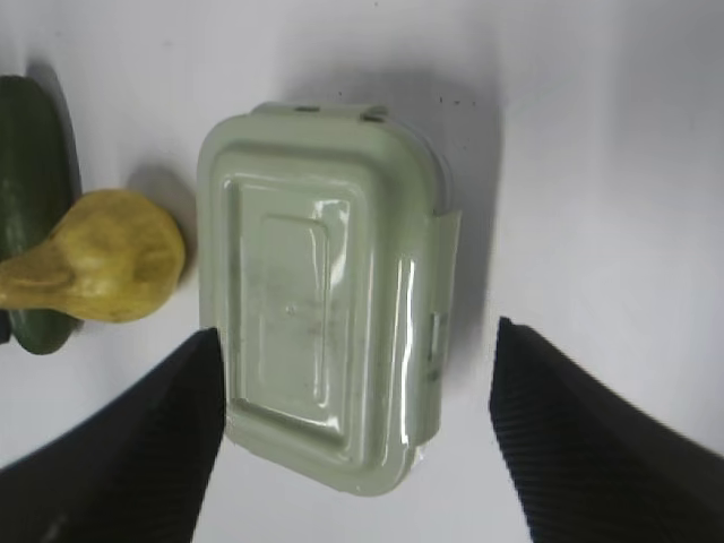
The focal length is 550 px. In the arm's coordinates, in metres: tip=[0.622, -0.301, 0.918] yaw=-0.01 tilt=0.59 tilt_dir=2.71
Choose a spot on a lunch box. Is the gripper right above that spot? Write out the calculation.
Lunch box: at (322, 289)
Going straight down, the gripper lands at: (508, 264)
Error right in the image ≈ -0.049 m
Error up in the image ≈ -0.002 m
Image right, in the arm's axes = (cos(yaw), sin(yaw)) = (cos(-0.01), sin(-0.01)) = (1.000, -0.010)
Image up, in the arm's axes = (-sin(yaw), cos(yaw)) = (0.010, 1.000)
Move = error right × image right + error up × image up = -0.049 × (1.000, -0.010) + (-0.002) × (0.010, 1.000) = (-0.049, -0.002) m
Goal = tip + move = (0.622, -0.301) + (-0.049, -0.002) = (0.573, -0.303) m
Distance to move = √((-0.049)² + (-0.002)²) = 0.049 m
Lined up (within 0.02 m)? 0.049 ≥ 0.02, so no
